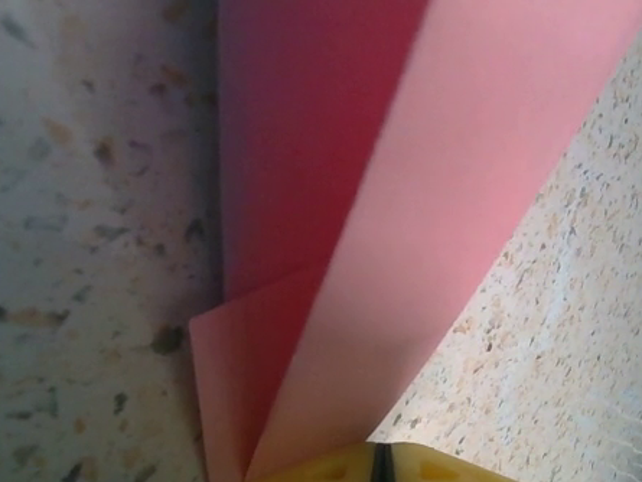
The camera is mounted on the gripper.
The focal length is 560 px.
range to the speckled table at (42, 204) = 4.9 cm
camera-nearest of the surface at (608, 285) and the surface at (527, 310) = the surface at (527, 310)
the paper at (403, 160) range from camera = 5.4 cm
